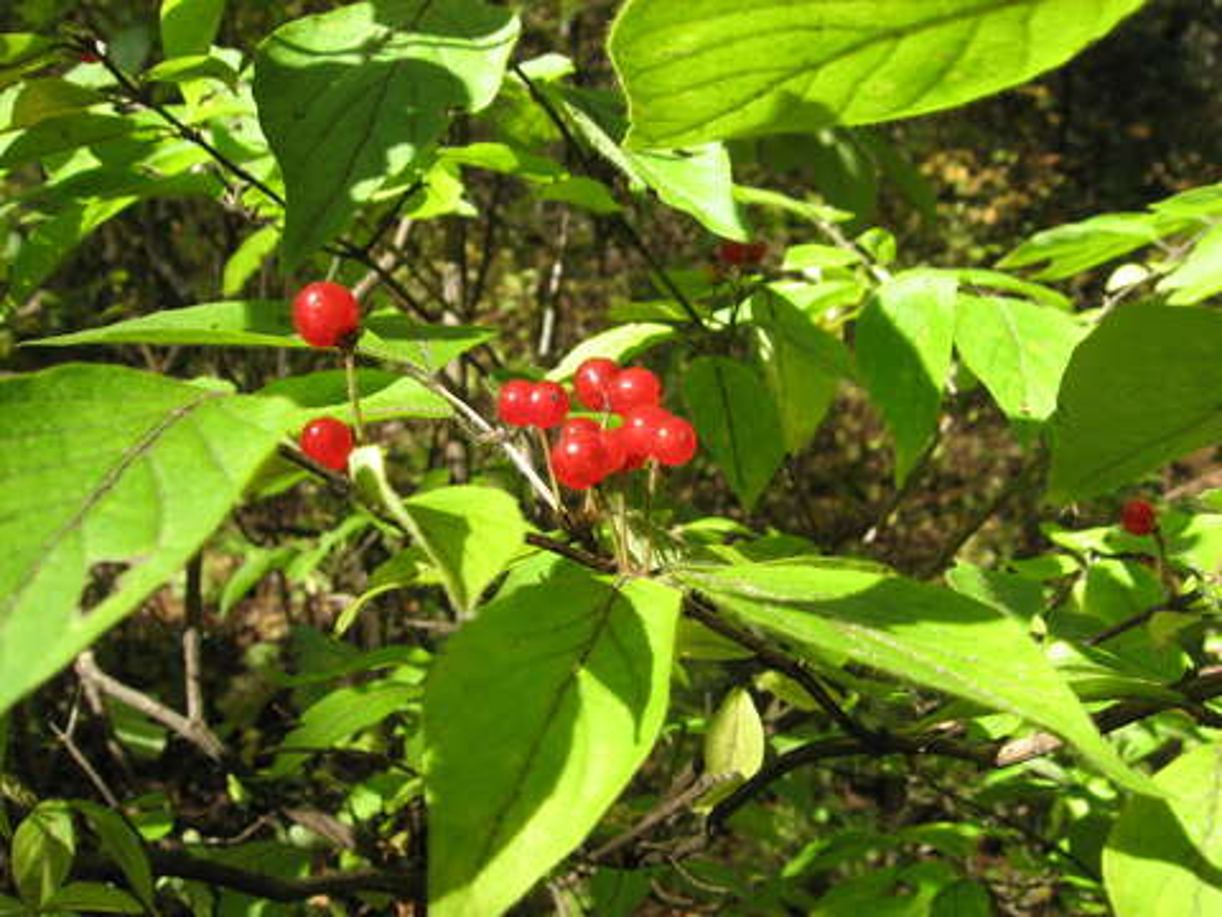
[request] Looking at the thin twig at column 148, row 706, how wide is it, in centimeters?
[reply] 0.3 cm.
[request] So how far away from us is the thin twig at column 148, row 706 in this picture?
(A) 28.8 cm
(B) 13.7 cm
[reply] (A)
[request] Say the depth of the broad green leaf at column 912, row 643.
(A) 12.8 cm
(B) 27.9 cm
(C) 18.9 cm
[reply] (A)
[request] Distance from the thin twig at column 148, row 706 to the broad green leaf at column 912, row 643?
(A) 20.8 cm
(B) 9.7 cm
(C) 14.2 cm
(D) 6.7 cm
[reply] (A)
